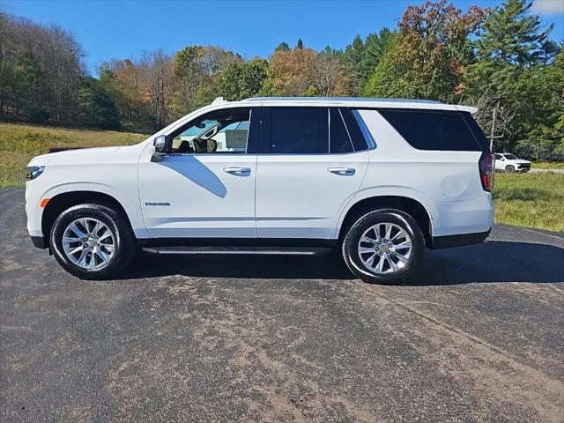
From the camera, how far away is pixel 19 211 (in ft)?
29.6

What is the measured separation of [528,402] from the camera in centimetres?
247

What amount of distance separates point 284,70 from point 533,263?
174ft

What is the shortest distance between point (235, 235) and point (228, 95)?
59603mm

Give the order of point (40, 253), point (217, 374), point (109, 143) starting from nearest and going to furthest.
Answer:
point (217, 374) < point (40, 253) < point (109, 143)

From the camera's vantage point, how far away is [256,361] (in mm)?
2926

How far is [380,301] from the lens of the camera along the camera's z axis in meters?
4.00

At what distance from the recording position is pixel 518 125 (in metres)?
44.6

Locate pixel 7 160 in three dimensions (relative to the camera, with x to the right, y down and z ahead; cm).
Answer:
(-1670, -308, 2527)

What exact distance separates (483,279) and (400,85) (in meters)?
42.8

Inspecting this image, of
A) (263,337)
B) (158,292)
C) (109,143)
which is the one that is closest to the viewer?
(263,337)

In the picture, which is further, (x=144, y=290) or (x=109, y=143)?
(x=109, y=143)

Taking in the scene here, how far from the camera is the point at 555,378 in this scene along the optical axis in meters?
2.73

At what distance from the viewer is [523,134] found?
4569 cm

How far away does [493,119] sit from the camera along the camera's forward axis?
18.8 meters

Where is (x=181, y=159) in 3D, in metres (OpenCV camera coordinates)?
(-1.06, -0.54, 4.37)

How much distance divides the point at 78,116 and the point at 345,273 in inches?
2886

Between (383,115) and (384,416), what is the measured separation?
307cm

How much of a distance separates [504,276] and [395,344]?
2.42 meters

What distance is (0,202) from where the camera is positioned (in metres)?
10.5

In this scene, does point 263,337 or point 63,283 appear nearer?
point 263,337

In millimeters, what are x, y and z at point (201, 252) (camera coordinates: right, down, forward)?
(-853, 434, 4395)

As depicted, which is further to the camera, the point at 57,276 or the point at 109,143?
the point at 109,143
